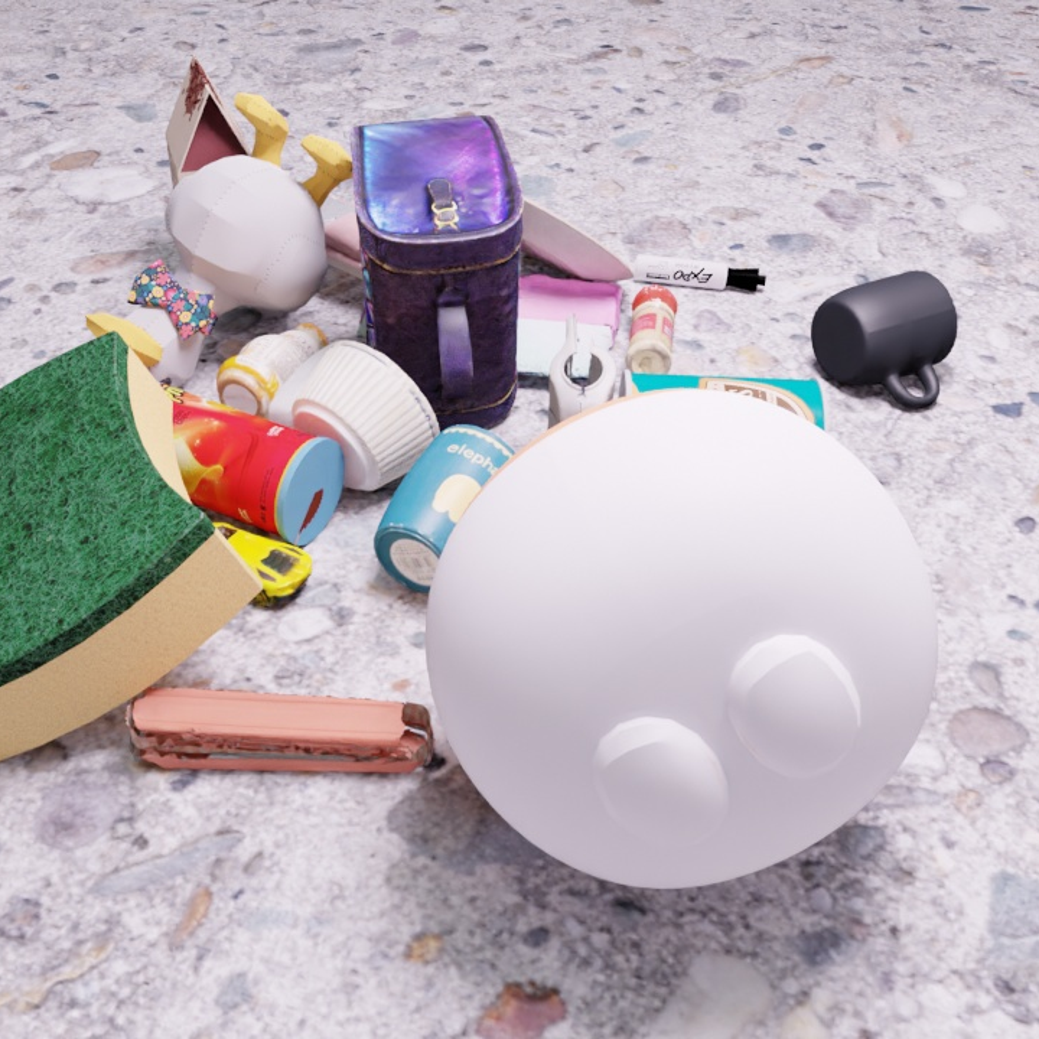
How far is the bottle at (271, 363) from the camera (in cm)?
109.9
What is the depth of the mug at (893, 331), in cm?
113.5
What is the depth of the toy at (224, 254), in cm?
112.2
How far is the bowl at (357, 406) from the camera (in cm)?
100.4
